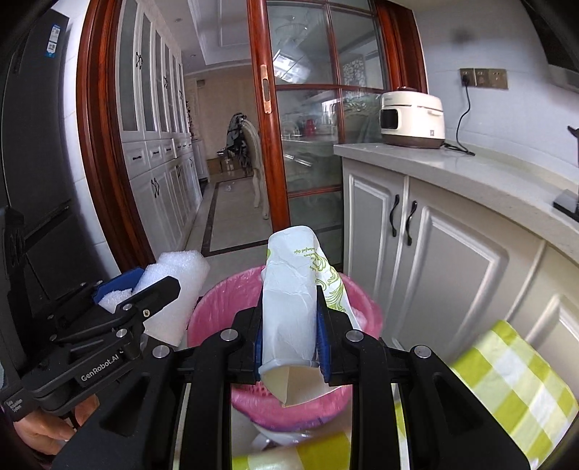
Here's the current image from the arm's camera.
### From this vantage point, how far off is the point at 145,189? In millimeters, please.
It's about 1120 mm away.

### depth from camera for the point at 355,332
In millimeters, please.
81 mm.

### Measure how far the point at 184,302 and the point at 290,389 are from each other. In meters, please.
Straight line: 0.111 m.

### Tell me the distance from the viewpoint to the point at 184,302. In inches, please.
Its depth is about 6.2 in.

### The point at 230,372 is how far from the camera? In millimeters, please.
I'd estimate 66 mm.

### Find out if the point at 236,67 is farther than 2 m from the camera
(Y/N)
Y

